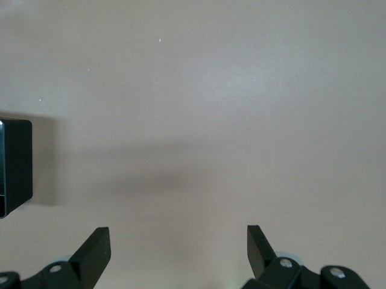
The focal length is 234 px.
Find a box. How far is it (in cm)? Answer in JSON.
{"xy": [15, 166], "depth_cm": 56.6}
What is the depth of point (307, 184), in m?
0.628
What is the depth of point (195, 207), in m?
0.648
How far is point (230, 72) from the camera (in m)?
0.591
